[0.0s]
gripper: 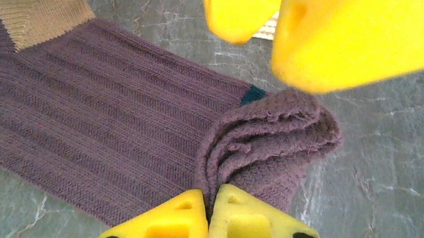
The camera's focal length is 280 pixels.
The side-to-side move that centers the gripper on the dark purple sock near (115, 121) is 4.4 centimetres left.
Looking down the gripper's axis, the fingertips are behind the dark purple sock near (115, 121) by 3.7 centimetres.
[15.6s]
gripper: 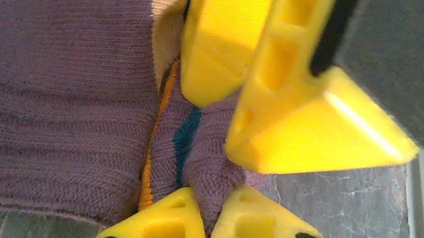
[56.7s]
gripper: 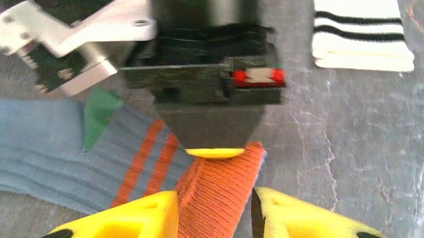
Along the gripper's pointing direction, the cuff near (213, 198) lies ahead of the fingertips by 5.7 centimetres.
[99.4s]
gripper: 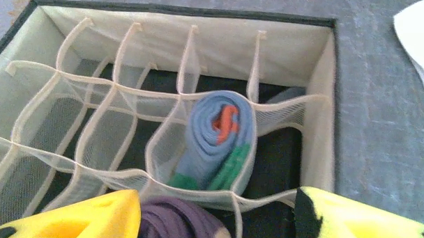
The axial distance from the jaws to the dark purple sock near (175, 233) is 5.0 centimetres.
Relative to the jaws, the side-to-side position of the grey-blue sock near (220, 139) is 0.5 centimetres right.
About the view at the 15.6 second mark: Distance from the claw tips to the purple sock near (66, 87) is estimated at 6.6 centimetres.
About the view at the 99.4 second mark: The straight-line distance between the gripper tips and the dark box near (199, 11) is 21.2 centimetres.
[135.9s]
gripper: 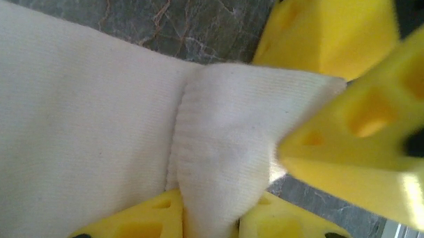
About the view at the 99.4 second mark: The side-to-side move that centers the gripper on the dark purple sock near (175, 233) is 2.4 centimetres left.
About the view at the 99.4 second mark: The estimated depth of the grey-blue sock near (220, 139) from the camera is 20.2 centimetres.
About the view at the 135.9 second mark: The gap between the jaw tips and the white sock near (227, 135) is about 3.2 centimetres.
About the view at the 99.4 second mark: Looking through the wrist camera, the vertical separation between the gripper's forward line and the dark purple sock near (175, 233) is 8.0 centimetres down.
